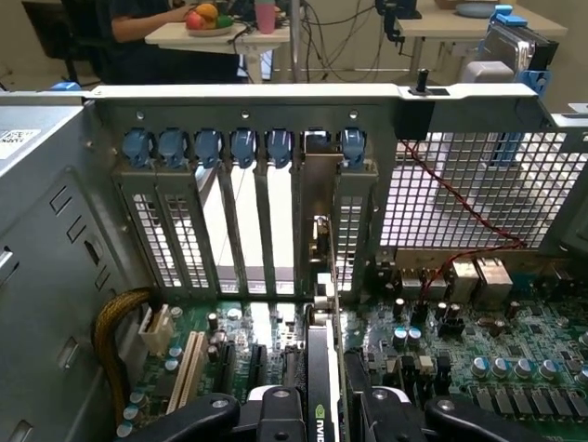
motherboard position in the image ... [478, 342]
